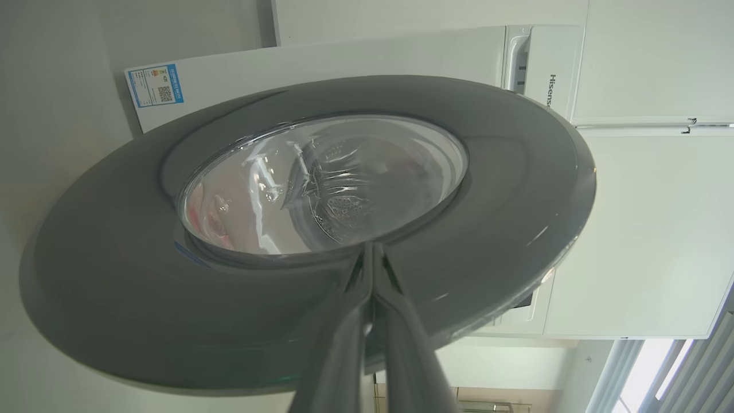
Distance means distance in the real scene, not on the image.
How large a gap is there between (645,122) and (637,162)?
78 millimetres

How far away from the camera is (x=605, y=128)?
0.548 m

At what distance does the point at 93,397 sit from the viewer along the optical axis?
0.432 meters

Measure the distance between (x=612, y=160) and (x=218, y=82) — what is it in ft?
2.526

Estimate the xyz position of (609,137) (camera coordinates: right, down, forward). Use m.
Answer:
(0.484, -0.167, 0.550)

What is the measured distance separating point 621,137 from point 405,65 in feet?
1.612

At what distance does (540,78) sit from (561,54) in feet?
0.107

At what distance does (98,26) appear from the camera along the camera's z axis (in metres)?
0.467

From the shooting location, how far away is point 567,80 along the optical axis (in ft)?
1.100

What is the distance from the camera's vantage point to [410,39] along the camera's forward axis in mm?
357

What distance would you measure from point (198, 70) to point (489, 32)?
1.525ft

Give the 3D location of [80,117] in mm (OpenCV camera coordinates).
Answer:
(-479, -170, 437)

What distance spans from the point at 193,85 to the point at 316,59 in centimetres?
25.1

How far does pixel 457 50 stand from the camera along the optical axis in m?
0.349

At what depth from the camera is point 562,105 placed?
13.70 inches

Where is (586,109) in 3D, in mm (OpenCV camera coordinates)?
(434, -222, 547)

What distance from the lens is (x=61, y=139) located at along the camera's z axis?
0.406 m

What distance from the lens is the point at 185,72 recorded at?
1.571 feet
